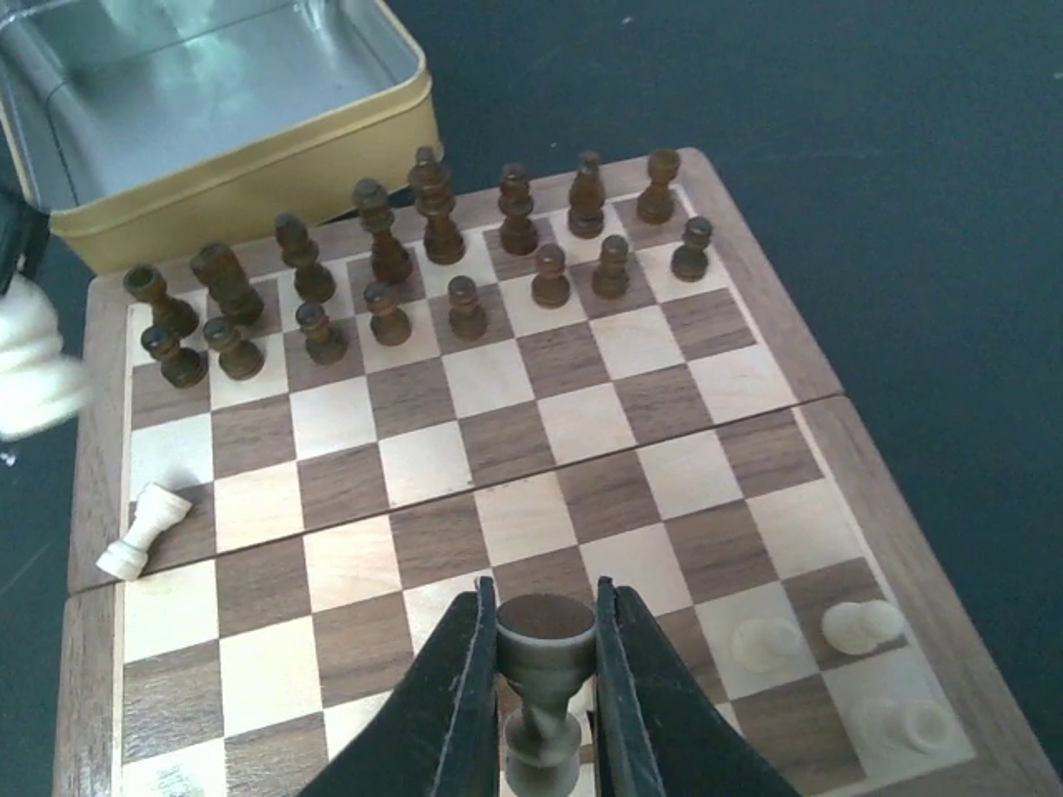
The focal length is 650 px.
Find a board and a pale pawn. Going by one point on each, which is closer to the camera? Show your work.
Board: at (643, 439), depth ≈ 24.0 cm
Pale pawn: at (160, 510), depth ≈ 21.8 cm
Compare the depths: 21.8 < 24.0
Closer to the camera: pale pawn
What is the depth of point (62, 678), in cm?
20.7
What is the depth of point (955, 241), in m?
0.311
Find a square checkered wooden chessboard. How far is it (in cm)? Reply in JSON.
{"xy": [263, 651], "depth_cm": 20.9}
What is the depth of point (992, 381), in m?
0.275
